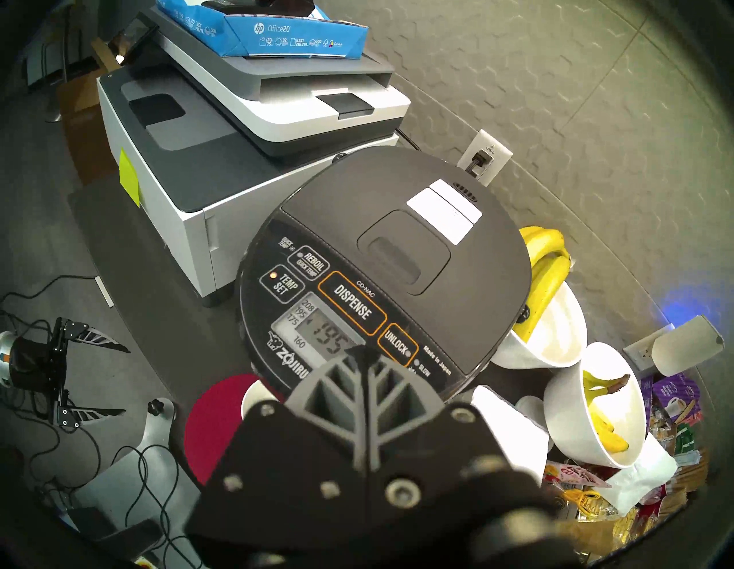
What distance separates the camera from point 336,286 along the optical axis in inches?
6.60

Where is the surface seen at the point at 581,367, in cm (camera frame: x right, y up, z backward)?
(34.4, -14.0, -39.2)

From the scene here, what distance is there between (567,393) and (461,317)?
0.37 m

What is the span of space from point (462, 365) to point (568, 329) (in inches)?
16.31

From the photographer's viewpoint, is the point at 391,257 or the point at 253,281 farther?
the point at 391,257

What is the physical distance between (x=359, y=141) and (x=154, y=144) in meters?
0.28

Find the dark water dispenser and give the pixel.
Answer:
[381, 278]

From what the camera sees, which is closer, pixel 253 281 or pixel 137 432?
pixel 253 281

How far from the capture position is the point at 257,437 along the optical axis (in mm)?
65

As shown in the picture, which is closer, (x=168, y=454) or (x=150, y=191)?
(x=150, y=191)

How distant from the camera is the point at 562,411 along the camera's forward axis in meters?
0.40

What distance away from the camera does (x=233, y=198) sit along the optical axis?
1.012 ft

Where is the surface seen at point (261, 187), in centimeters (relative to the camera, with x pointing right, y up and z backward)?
(-12.3, 11.1, -32.9)

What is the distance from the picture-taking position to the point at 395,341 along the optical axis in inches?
6.36

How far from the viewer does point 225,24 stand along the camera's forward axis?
23.3 cm

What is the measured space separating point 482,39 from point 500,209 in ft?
1.14

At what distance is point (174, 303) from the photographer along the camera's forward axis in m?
0.44

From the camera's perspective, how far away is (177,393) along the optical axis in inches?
14.65
